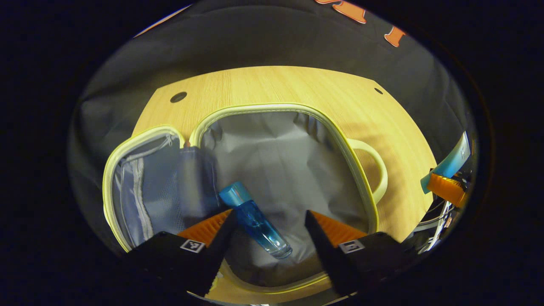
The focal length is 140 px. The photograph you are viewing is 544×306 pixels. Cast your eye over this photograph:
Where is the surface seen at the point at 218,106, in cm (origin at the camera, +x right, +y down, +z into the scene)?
(-13.1, -13.9, 30.3)

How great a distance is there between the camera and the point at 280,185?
21.7 centimetres

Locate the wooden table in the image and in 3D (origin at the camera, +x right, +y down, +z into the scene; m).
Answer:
(297, 85), at (0.085, -0.256, 0.375)

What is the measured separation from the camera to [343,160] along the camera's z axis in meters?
0.19

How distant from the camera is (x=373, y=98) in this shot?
0.42m

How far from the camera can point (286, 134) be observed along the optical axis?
25.5 centimetres

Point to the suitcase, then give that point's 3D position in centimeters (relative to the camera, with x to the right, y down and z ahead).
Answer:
[340,140], at (10.8, -2.7, 19.2)

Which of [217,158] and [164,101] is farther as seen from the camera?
[164,101]

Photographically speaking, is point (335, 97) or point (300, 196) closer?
point (300, 196)

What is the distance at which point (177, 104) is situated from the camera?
0.977 feet

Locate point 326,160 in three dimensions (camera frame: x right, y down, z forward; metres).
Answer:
(0.097, 0.009, 0.225)

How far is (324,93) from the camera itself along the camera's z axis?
37.0 centimetres

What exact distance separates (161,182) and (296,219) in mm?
225

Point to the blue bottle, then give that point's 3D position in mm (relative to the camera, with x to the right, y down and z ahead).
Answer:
[255,221], at (-20, 92, 150)

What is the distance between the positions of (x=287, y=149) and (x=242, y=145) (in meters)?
0.08

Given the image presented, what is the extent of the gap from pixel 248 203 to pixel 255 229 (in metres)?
0.04

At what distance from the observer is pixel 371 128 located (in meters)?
0.32

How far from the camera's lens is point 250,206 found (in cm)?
15.9

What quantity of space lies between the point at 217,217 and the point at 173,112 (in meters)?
0.34

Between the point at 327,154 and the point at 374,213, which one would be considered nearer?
the point at 374,213
